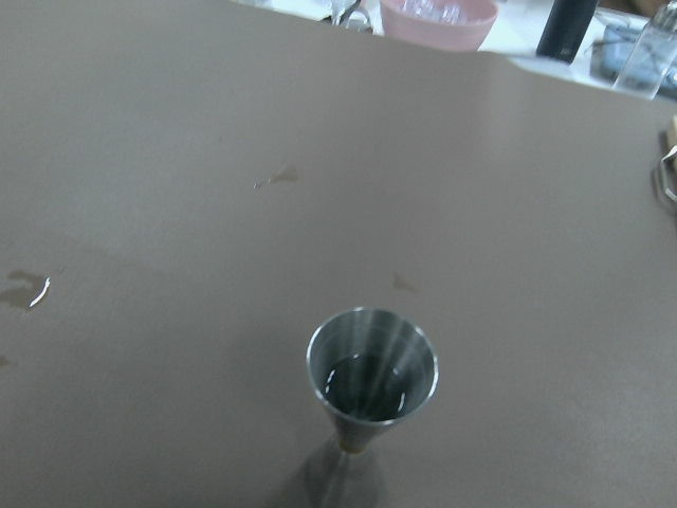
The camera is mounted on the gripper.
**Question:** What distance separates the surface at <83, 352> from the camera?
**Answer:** ~33.3 centimetres.

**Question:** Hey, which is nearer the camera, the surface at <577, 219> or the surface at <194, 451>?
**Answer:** The surface at <194, 451>.

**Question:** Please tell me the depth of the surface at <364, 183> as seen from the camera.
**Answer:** ~48.7 centimetres.

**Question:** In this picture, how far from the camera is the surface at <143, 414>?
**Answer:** ~29.2 centimetres.

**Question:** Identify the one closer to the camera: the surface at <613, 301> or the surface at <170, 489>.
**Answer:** The surface at <170, 489>.

